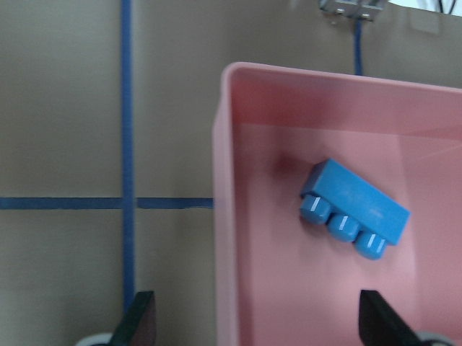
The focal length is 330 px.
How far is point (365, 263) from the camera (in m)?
0.338
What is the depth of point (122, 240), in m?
0.297
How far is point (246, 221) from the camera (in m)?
0.319
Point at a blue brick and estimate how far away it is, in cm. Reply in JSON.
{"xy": [363, 214], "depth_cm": 31.3}
